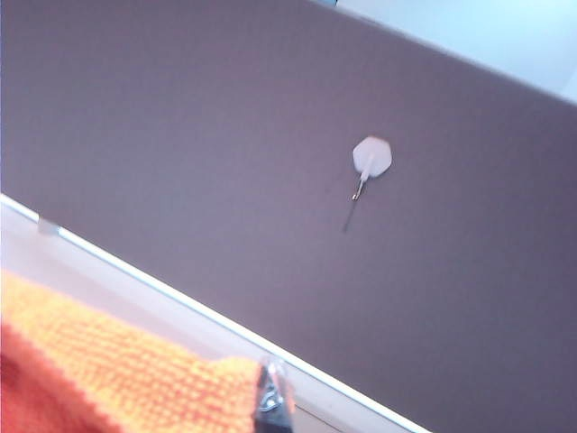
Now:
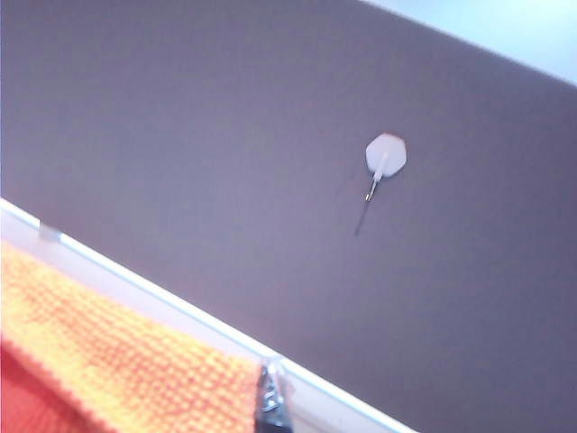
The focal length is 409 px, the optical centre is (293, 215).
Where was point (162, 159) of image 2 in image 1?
[158, 156]
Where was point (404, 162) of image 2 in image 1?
[389, 164]
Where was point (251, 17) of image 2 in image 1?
[243, 22]
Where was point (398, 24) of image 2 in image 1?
[384, 32]
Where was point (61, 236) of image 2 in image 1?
[60, 230]
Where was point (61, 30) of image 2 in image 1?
[58, 30]
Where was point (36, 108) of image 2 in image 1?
[34, 106]
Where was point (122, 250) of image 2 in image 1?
[119, 243]
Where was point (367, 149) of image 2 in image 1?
[354, 150]
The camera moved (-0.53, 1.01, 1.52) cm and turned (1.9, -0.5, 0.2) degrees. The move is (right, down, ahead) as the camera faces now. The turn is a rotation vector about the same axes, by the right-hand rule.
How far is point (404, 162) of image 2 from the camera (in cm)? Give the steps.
Match in image 1: (389, 164)
Lens distortion: small
Without the rotation = (389, 164) rotated by (-1.9, 0.5, -0.2) degrees = (392, 177)
Parallax in y = 177 - 162 = 15 px
Pixels from centre = 177 - 215 = -38 px
Depth = (focal length * move down - pixels from centre * move ahead) / parallax = (409 * 1.01 - (-38) * 1.52) / 15 = (413.09 - (-57.76)) / 15 = 470.85 / 15 = 31.4 cm
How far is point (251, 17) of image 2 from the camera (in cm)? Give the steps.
Match in image 1: (243, 22)
Lens distortion: small
Without the rotation = (243, 22) rotated by (-1.9, 0.5, -0.2) degrees = (247, 39)
Parallax in y = 39 - 17 = 22 px
Pixels from centre = 39 - 215 = -176 px
Depth = (focal length * move down - pixels from centre * move ahead) / parallax = (409 * 1.01 - (-176) * 1.52) / 22 = (413.09 - (-267.52)) / 22 = 680.61 / 22 = 30.9 cm
